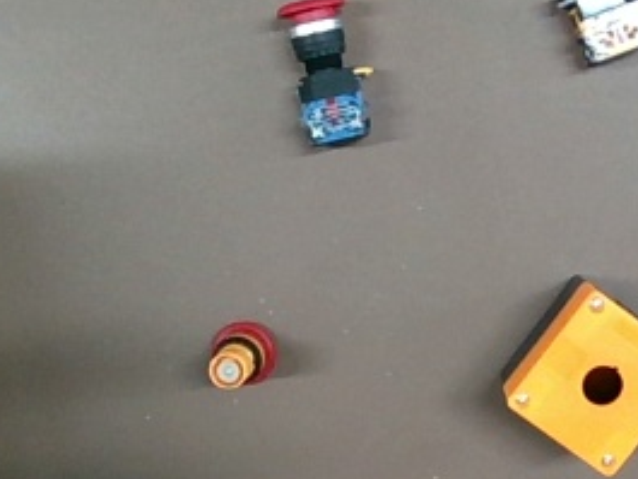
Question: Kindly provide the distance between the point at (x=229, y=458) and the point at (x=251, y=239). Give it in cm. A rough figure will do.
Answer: The distance is about 14cm.

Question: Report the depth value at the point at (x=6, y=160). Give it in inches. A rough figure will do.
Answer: Its depth is about 22in.

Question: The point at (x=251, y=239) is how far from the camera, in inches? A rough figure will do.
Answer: Estimated at 22in.

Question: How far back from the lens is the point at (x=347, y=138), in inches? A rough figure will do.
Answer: 20in, roughly.

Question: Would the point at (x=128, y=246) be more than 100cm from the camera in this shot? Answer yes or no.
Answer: No.

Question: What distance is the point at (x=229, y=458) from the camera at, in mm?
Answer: 573mm, roughly.

